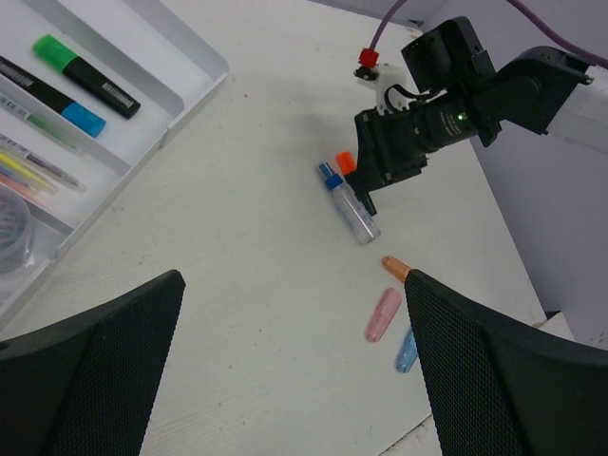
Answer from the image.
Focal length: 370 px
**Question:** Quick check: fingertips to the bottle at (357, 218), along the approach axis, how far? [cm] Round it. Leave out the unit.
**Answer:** 28

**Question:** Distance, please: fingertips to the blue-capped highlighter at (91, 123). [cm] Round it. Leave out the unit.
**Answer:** 33

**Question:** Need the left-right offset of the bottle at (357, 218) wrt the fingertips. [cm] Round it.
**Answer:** 8 to the right

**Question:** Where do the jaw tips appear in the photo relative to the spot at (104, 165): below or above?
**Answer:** below

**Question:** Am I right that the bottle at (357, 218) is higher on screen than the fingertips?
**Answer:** yes

